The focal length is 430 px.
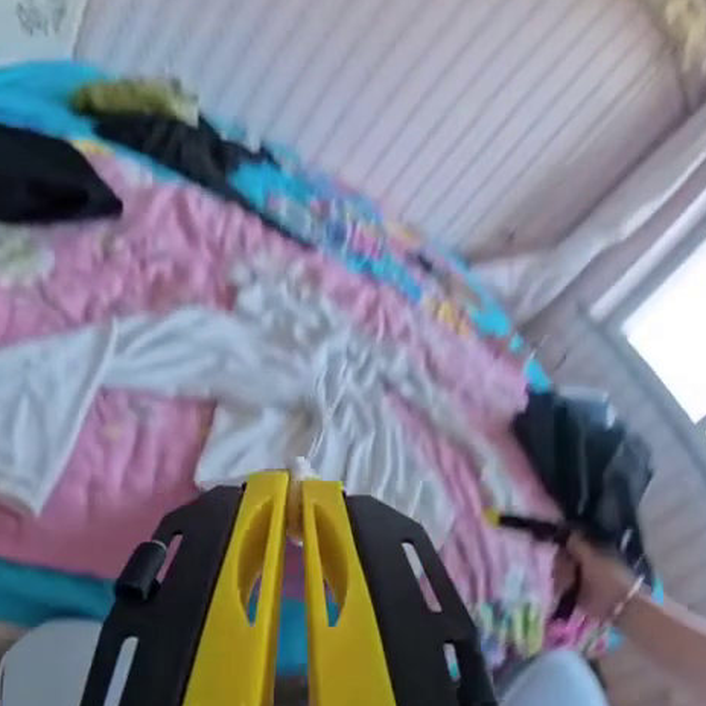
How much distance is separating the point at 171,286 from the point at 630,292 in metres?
3.095

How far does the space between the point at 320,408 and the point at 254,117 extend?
223.2 centimetres

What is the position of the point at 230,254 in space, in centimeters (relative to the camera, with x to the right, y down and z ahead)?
(-25.9, -22.1, 91.8)

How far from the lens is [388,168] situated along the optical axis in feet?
8.618

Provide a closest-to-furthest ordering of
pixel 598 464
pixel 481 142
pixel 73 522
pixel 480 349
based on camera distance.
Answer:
pixel 73 522 → pixel 598 464 → pixel 480 349 → pixel 481 142

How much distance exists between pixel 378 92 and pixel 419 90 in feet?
0.786

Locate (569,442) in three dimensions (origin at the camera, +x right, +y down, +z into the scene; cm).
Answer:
(59.6, 21.3, 108.4)

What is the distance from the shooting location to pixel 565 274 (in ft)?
9.473

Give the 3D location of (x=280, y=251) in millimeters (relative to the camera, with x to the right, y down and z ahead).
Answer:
(-180, -265, 1108)

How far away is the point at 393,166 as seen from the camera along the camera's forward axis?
8.630 ft

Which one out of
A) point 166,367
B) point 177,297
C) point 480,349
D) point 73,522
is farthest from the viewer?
point 480,349

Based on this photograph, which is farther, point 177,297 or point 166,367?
point 177,297

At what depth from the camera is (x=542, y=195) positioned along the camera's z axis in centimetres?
286.2

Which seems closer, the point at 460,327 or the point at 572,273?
the point at 460,327

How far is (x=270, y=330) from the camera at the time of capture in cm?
75.9

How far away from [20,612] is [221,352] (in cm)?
44.5

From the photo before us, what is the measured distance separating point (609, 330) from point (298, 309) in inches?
100.82

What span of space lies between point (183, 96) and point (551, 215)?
8.156 ft

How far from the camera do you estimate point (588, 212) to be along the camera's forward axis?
2.964m

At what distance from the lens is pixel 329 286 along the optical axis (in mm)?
1109

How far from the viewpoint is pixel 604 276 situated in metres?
2.780

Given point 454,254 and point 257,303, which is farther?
point 454,254

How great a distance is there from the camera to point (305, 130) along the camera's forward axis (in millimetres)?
2405
